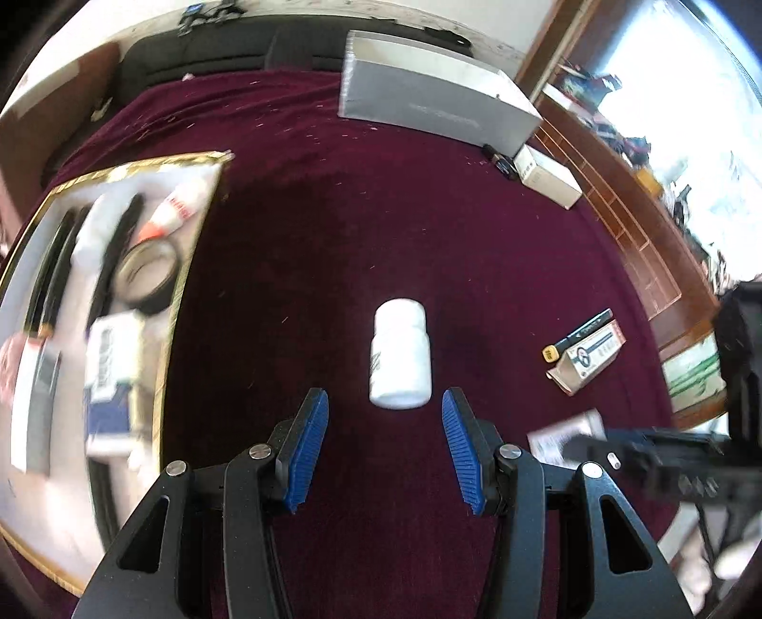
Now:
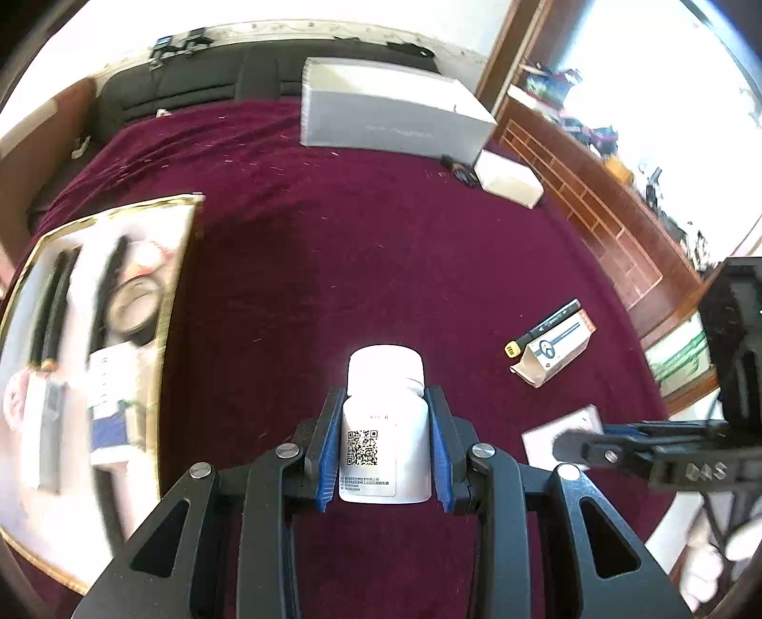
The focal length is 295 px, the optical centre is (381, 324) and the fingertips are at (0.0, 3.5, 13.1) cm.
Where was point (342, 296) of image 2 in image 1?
[378, 279]
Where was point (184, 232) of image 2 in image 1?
[207, 192]
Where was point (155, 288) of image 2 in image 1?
[170, 252]
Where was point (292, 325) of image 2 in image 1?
[322, 306]
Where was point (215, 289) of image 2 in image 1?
[238, 260]
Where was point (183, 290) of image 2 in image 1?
[200, 258]
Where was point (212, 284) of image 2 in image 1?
[235, 254]
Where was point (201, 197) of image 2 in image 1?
[229, 156]
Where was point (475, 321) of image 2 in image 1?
[515, 320]
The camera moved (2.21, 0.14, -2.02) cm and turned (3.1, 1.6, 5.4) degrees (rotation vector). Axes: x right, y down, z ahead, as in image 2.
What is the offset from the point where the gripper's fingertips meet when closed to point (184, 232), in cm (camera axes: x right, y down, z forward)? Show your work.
Match in image 1: (207, 192)
Lens distortion: too large to triangulate
Depth: about 18.7 cm
Right of the camera: about -15.7 cm
Down from the camera: about -7.3 cm
From the fingertips = (right, down, depth) - fingertips = (-15.7, -7.3, 18.7) - (0.0, 3.5, 13.1) = (-15.7, -10.8, 5.6) cm
Would the fingertips close on that exact spot? no
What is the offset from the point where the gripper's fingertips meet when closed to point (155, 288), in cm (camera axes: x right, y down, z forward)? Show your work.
Match in image 1: (170, 252)
Lens distortion: too large to triangulate
Depth: about 18.2 cm
Right of the camera: about -18.0 cm
Down from the camera: about -2.9 cm
From the fingertips = (right, down, depth) - fingertips = (-18.0, -2.9, 18.2) - (0.0, 3.5, 13.1) = (-18.0, -6.4, 5.1) cm
Would the fingertips close on that exact spot? no
